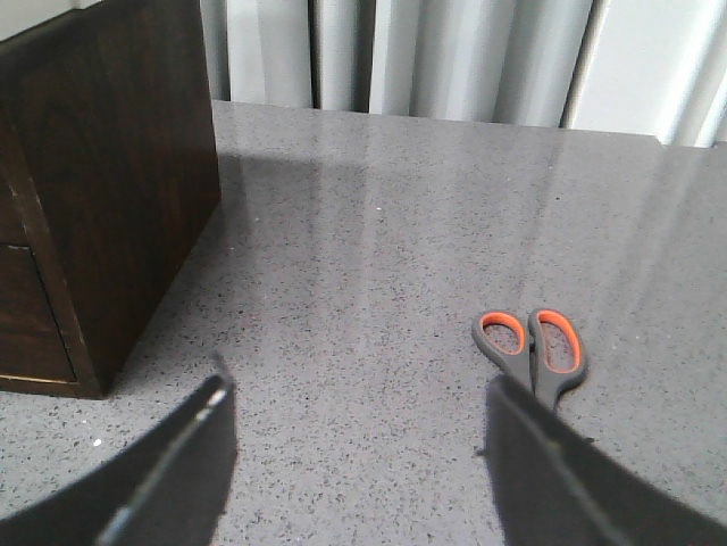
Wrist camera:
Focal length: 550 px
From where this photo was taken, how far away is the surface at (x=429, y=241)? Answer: Its depth is about 507 mm.
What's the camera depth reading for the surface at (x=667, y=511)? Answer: Somewhere near 70 mm.
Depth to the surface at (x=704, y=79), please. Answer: Roughly 664 mm.
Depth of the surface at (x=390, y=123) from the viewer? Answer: Around 717 mm.
